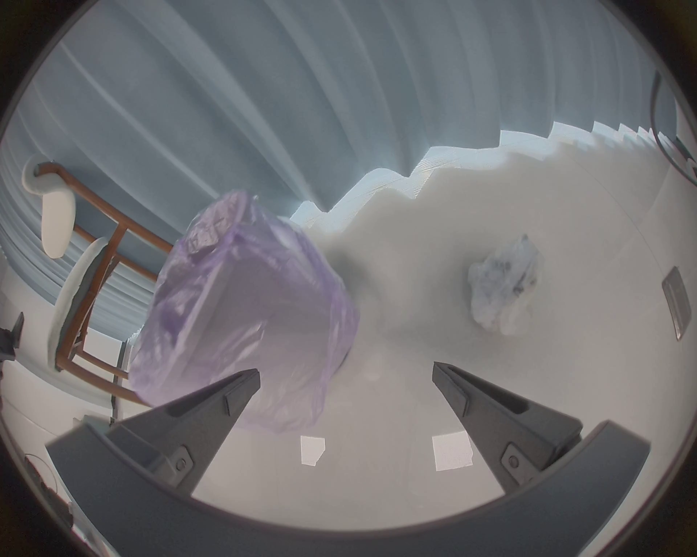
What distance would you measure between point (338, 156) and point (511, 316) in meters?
0.445

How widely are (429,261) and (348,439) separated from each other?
0.310 metres

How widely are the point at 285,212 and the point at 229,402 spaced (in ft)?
1.719

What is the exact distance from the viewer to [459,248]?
28.7 cm

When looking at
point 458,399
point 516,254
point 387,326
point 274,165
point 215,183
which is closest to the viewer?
point 458,399

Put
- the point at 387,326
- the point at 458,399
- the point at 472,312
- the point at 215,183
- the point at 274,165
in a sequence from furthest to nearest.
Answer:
the point at 274,165 → the point at 215,183 → the point at 387,326 → the point at 472,312 → the point at 458,399

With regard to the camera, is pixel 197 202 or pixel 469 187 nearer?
pixel 469 187

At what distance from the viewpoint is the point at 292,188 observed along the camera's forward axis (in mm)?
469

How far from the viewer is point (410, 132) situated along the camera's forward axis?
322 mm

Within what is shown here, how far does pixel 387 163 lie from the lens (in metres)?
0.404

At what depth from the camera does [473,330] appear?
8.80 inches

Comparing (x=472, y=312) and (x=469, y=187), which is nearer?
(x=472, y=312)

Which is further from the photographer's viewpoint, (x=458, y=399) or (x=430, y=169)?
(x=430, y=169)

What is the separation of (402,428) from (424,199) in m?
0.418

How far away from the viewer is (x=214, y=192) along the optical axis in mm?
361

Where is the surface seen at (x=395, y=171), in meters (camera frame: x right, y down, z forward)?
(0.115, -0.256, 0.404)

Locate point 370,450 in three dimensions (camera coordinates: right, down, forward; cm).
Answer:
(3.2, 24.0, 20.5)

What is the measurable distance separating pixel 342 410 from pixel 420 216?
37.8cm

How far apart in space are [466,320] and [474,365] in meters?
0.062

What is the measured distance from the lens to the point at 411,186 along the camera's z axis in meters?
0.408

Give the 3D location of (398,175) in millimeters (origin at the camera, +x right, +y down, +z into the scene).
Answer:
(131, -266, 438)

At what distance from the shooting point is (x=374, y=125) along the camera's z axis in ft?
1.056

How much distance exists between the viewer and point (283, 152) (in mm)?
314
